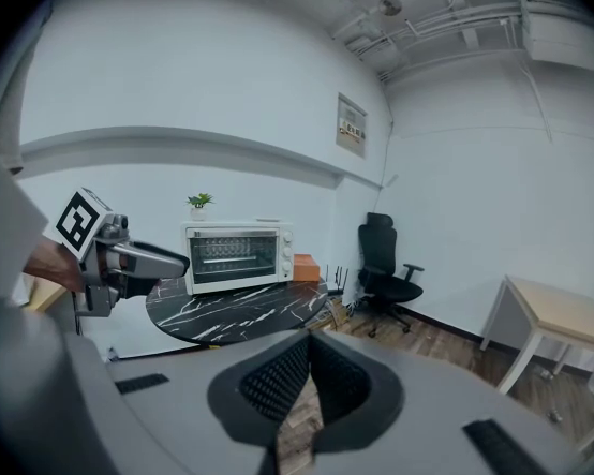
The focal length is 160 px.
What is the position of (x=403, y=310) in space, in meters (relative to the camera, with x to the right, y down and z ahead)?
(1.240, 0.849, 1.539)

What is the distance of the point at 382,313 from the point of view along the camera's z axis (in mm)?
1562

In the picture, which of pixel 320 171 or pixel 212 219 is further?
pixel 320 171

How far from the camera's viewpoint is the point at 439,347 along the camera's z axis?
0.925m

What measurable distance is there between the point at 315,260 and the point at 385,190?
120.4 centimetres

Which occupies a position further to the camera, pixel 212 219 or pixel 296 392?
pixel 212 219

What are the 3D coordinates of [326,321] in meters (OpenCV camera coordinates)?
(0.234, 0.690, 1.213)

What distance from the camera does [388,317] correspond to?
1488 millimetres

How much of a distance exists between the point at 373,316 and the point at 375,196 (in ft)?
4.508

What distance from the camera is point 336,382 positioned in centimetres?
6.8

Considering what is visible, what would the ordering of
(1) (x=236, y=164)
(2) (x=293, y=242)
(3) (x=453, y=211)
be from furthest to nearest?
(3) (x=453, y=211) > (1) (x=236, y=164) > (2) (x=293, y=242)

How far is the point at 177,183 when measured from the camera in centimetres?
84.8

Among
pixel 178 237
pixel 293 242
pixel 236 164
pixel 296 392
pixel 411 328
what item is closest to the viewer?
pixel 296 392

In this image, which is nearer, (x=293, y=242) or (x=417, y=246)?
(x=293, y=242)

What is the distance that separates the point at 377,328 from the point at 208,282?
155.2cm

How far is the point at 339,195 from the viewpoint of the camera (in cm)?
148.4

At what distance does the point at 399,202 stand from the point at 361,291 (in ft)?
3.808

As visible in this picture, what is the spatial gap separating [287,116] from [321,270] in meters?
1.320

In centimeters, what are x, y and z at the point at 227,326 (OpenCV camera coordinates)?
(-19.6, 24.1, 39.6)

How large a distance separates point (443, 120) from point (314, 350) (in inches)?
89.09

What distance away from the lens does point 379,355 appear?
0.063 metres

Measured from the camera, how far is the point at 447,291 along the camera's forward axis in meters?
1.157

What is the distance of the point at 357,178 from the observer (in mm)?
1510
